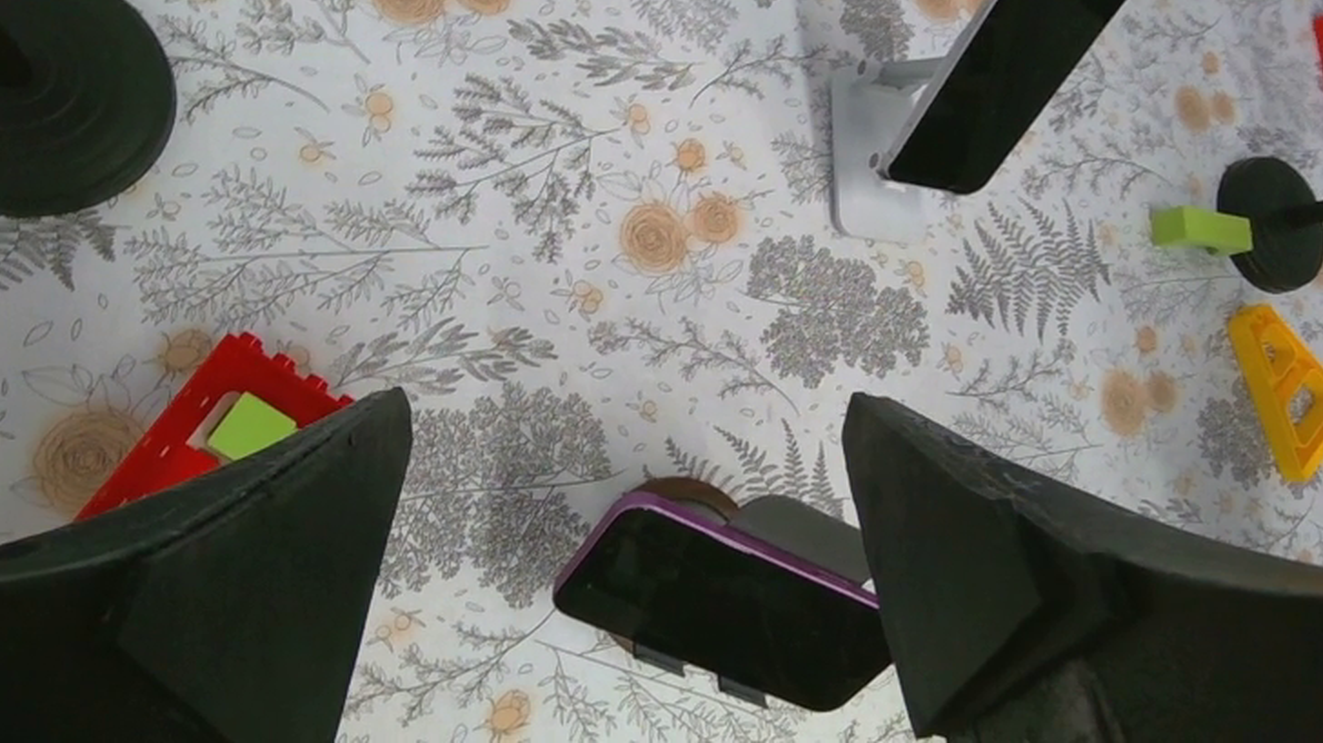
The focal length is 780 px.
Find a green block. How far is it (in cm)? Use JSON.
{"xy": [1185, 226], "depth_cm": 56.4}
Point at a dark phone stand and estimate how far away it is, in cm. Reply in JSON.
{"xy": [875, 206], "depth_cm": 48.2}
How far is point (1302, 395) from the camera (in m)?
0.622
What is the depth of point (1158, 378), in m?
0.562
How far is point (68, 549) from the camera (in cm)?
7.4
